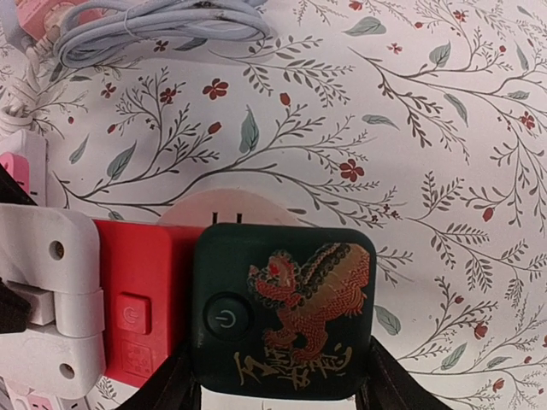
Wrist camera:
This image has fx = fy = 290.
**How far away does point [408, 43] sit from the point where this was shot? Tell me briefly.**
In camera coordinates, point [408, 43] has a depth of 0.180 m.

**So is point [391, 251] further from the camera than 0.12 m, would you say? (Y/N)**
Y

**please estimate depth for point [39, 150]
Tell me briefly.**
Point [39, 150] appears at a camera distance of 0.183 m.

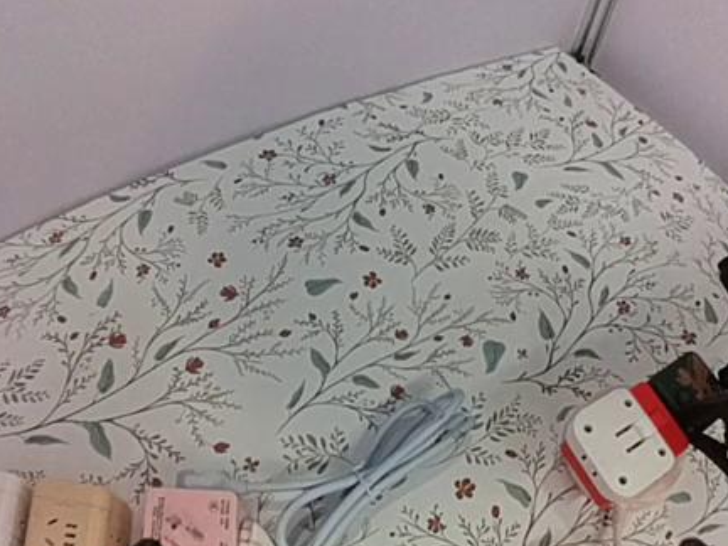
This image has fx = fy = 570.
**How far away does point [572, 140] sit from the point where this was shot? Tell me briefly.**
In camera coordinates, point [572, 140] has a depth of 0.662 m.

**So is point [127, 292] further from the camera than 0.27 m, would you say? (Y/N)**
Y

**please estimate depth for point [172, 376]
Tell me briefly.**
Point [172, 376] appears at a camera distance of 0.443 m.

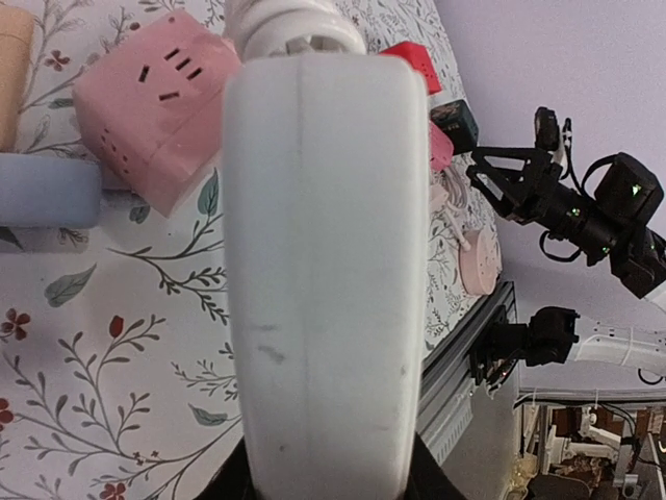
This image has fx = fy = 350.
**How far away does point [77, 327] sit from the point where this was shot? Tell me briefly.**
In camera coordinates, point [77, 327] has a depth of 0.143 m.

**So is point [83, 360] further from the camera than 0.3 m, would you say? (Y/N)**
N

**please estimate depth for point [586, 431]
Tell me briefly.**
Point [586, 431] appears at a camera distance of 0.946 m.

